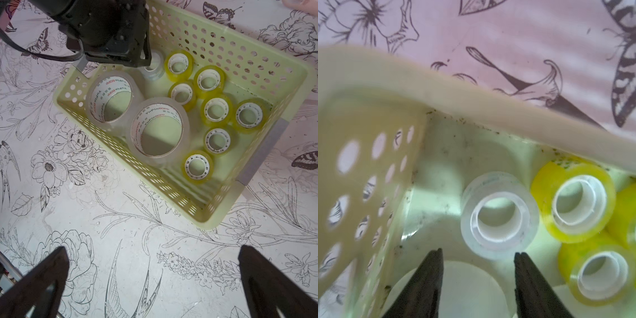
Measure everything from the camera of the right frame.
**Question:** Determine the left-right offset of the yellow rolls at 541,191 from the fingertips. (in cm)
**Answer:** Right by 3.8 centimeters

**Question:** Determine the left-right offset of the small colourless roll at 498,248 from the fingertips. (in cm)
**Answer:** Right by 1.3 centimeters

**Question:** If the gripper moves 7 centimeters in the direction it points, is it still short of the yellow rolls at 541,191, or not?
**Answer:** Nope

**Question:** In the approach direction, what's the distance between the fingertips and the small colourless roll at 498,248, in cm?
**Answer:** Approx. 2.5 centimeters

